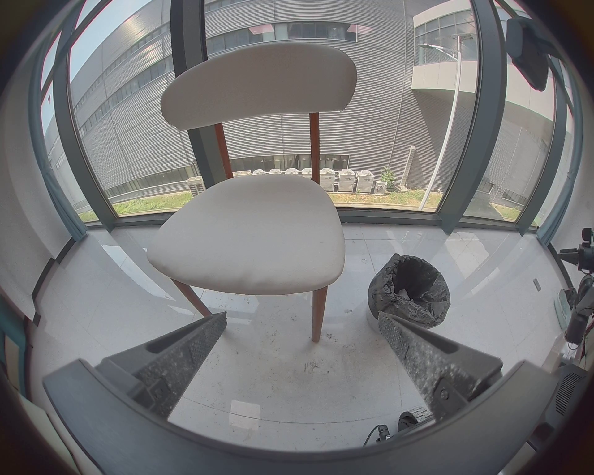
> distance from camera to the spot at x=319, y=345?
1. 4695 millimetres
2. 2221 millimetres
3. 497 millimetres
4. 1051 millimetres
3
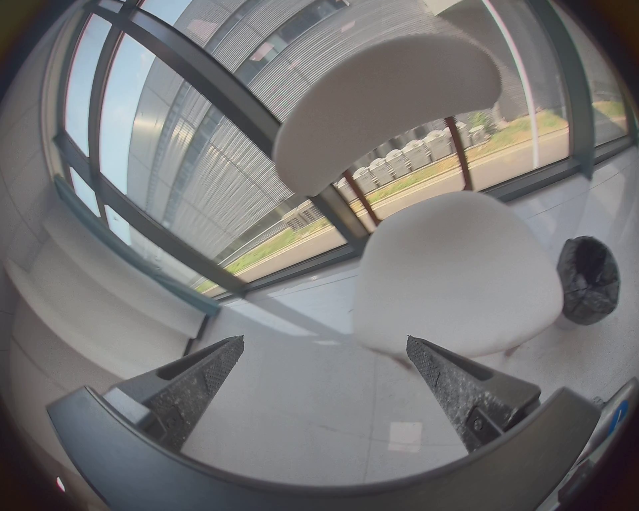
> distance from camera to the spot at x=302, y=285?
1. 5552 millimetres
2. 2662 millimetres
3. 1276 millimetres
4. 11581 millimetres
3
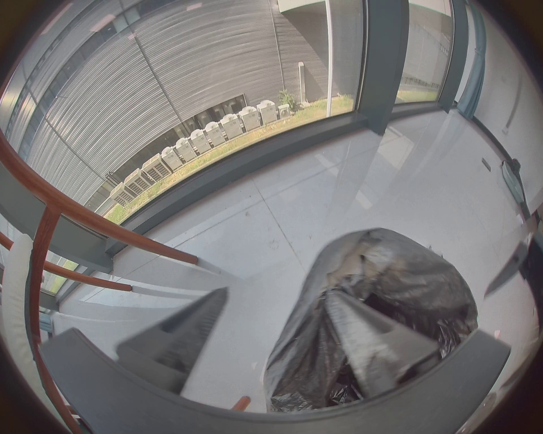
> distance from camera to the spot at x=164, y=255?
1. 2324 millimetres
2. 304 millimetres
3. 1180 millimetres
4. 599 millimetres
2
